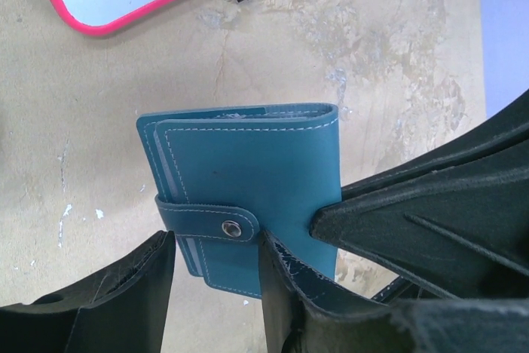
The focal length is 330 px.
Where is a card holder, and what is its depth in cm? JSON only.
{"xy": [244, 161], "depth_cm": 12.4}
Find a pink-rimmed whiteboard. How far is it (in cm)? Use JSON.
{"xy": [95, 16], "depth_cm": 20.6}
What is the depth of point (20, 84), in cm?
20.7
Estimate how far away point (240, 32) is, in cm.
28.7
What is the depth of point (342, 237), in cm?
13.2
